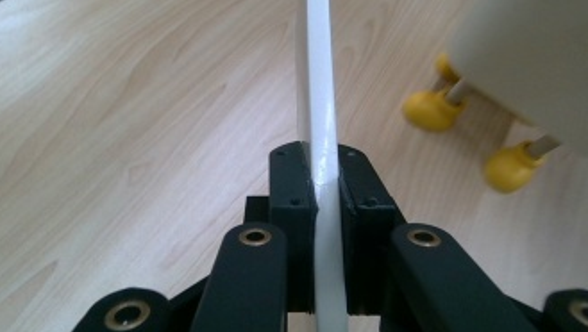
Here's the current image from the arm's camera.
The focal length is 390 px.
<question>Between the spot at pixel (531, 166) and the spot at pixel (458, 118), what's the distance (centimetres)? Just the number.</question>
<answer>7.3</answer>
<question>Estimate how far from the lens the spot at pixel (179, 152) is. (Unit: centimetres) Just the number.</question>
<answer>28.4</answer>
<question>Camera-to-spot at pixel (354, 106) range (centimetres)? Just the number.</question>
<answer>34.1</answer>
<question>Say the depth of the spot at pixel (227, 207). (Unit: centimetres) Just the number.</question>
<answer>27.5</answer>
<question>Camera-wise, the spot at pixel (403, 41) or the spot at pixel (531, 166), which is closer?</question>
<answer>spot at pixel (531, 166)</answer>
